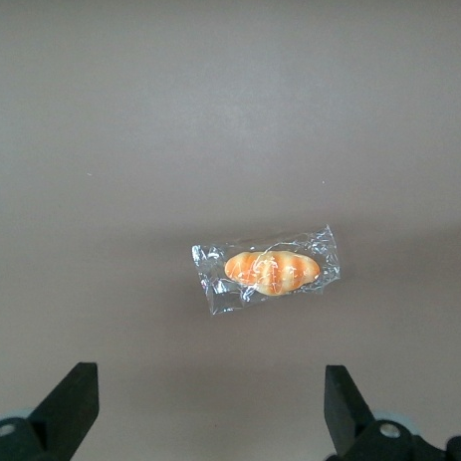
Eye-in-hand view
Prompt: Along the gripper's axis, how far is the roll at (271, 270) ahead of the jaws? Measure in cm.
Response: 36.7cm

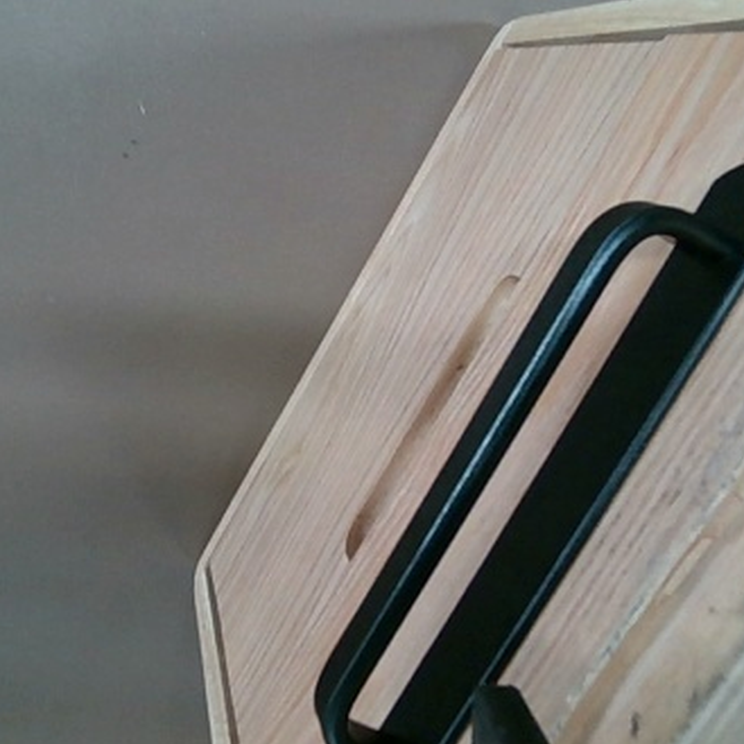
Prompt: Along the gripper's axis, how far is the handle at (537, 496) ahead of the jaws? Measure in cm.
Response: 7.4cm

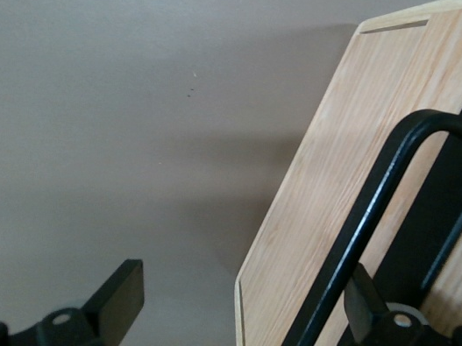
Prompt: Along the gripper's axis, how far is the top drawer at (377, 127) ahead of the jaws? Measure in cm.
Response: 8.2cm

